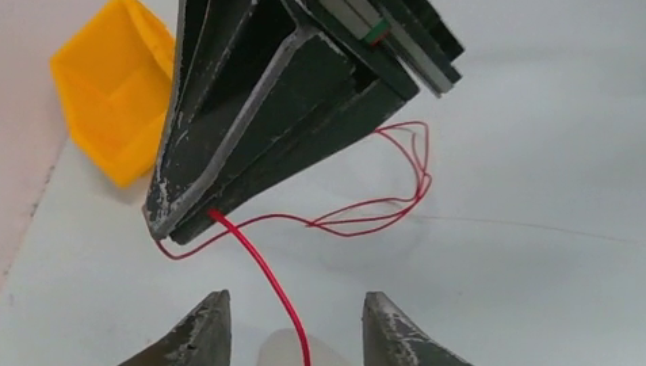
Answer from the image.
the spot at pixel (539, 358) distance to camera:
35.4 cm
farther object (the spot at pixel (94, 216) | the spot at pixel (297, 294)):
The spot at pixel (94, 216)
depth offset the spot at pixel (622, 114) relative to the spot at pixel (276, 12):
24.4 cm
